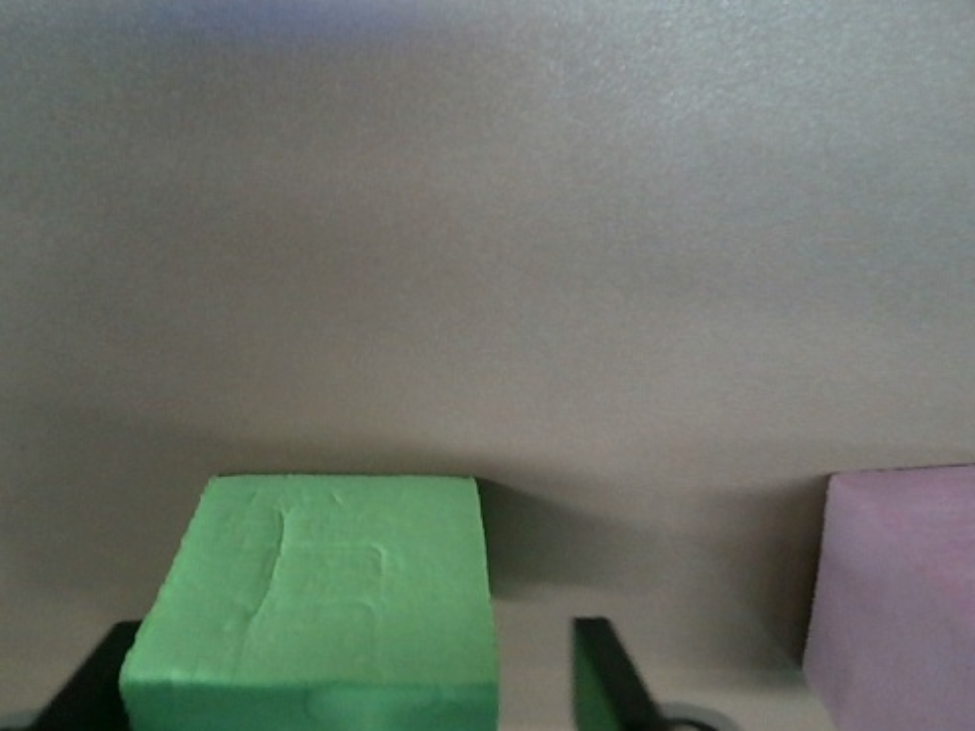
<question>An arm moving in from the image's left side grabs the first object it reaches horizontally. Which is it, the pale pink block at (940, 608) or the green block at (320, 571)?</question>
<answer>The green block</answer>
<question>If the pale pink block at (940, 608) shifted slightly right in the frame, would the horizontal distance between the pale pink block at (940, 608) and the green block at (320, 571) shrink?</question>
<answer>No</answer>
